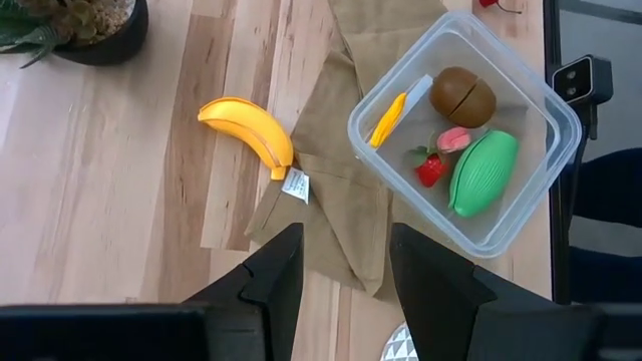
<question>If a label said the red strawberry at x=431, y=168 is longer than the dull brown kiwi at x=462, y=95, would the label be inaccurate?</question>
<answer>yes</answer>
<question>In image coordinates where y increases downward, which object has the bigger y value: the dull brown kiwi or the green fruit at x=485, y=166?</question>
<answer>the green fruit</answer>
